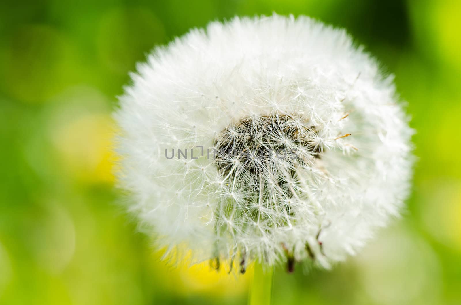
the dandelion seed real width	4 cm
the dandelion seed depth value	8 cm
